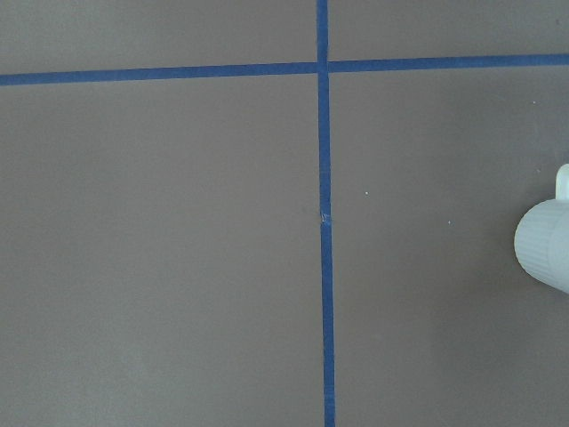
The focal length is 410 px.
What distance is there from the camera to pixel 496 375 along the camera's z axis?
0.378 m

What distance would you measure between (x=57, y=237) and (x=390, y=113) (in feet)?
1.073

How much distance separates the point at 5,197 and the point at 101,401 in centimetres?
21.2

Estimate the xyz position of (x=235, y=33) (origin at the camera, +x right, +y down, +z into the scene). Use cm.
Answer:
(-4.5, -16.4, 37.0)

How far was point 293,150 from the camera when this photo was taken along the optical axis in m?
0.374

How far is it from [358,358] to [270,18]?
319 mm

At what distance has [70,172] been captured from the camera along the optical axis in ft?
1.253

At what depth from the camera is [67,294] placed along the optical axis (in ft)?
1.273

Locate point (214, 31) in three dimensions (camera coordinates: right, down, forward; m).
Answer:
(-0.063, -0.165, 0.371)

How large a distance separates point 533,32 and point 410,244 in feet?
0.704

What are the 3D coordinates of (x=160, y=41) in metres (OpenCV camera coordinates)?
(-0.112, -0.158, 0.373)

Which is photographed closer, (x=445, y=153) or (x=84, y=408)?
(x=445, y=153)

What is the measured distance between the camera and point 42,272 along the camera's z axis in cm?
38.8

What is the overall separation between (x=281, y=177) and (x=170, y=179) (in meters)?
0.102

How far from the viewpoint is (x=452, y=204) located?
371mm

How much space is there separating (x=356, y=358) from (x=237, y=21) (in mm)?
325

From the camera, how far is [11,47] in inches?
14.91

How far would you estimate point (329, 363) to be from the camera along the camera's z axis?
0.383 metres

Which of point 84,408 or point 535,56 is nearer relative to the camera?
point 535,56

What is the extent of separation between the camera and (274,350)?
1.260ft
